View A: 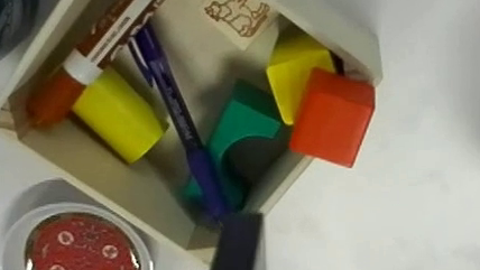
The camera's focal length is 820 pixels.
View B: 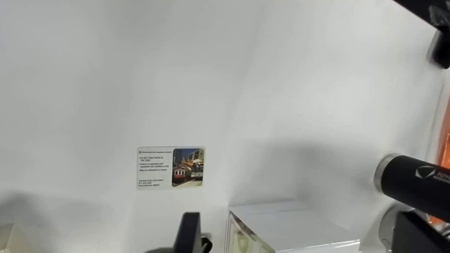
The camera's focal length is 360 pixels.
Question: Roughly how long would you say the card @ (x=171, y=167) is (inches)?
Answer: Approx. 3.3 in

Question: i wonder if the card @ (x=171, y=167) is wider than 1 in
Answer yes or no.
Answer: Yes

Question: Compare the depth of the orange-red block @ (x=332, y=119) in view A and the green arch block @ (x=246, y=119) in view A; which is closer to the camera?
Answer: The orange-red block

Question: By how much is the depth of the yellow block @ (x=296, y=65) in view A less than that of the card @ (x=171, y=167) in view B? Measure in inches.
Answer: 3.0 in

